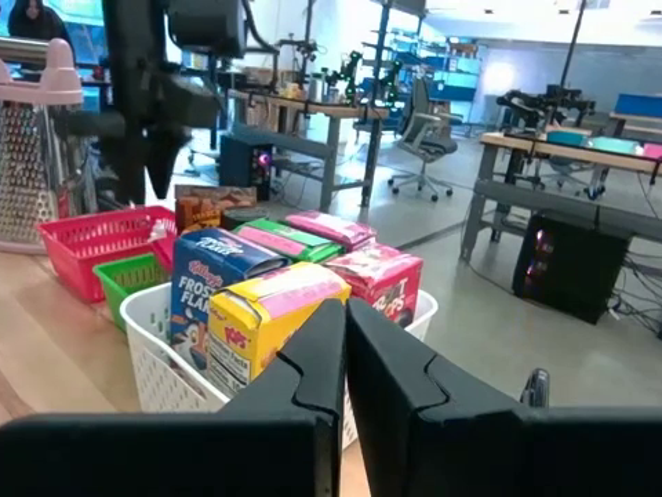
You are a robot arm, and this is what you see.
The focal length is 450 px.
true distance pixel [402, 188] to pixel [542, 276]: 1.91 meters
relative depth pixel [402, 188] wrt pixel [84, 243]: 3.33 meters
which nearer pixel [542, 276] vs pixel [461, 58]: pixel [542, 276]
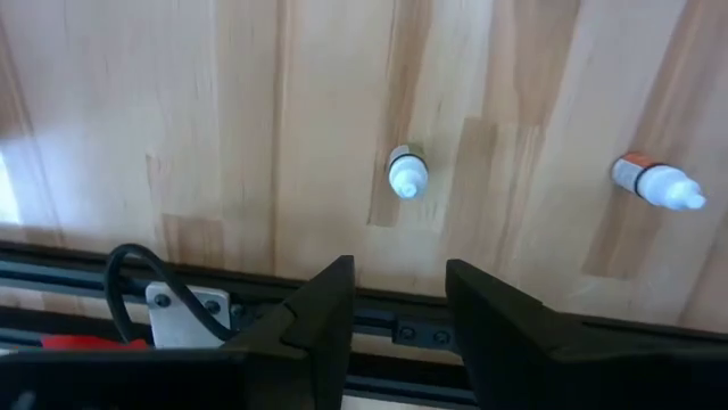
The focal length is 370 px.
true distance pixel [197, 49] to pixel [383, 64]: 0.10 meters
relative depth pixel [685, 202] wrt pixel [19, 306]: -0.10 meters
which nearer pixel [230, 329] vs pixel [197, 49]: pixel [197, 49]
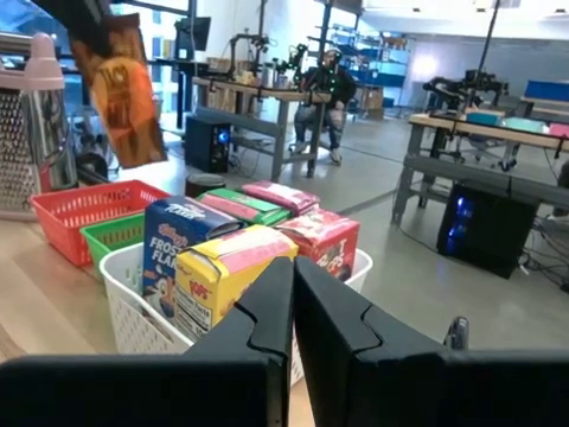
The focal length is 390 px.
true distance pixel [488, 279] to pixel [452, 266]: 0.18 meters
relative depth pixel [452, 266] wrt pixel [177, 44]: -1.38 meters
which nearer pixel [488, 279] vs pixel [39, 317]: pixel [39, 317]
